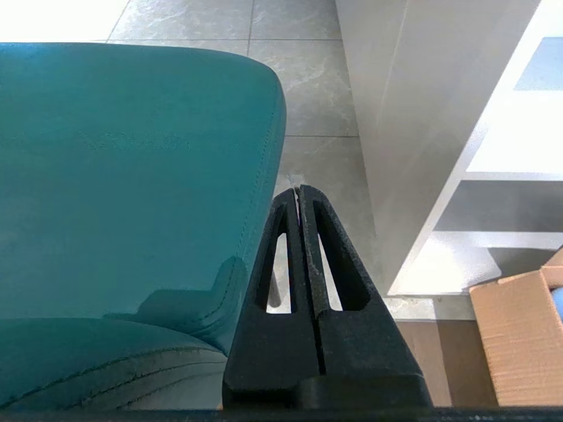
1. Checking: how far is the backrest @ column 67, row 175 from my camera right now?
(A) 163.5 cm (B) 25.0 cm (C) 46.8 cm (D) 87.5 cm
B
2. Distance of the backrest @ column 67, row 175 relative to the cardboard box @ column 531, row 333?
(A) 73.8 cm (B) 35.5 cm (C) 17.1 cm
A
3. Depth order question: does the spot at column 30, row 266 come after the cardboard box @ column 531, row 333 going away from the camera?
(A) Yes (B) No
B
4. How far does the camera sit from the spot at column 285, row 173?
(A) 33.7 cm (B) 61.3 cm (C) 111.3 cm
C
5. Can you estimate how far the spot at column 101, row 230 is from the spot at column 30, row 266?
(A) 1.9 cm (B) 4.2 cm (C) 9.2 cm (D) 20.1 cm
B
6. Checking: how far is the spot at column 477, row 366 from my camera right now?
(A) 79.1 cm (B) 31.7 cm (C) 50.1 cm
A
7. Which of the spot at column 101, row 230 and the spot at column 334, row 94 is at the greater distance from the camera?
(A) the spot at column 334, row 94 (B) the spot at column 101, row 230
A
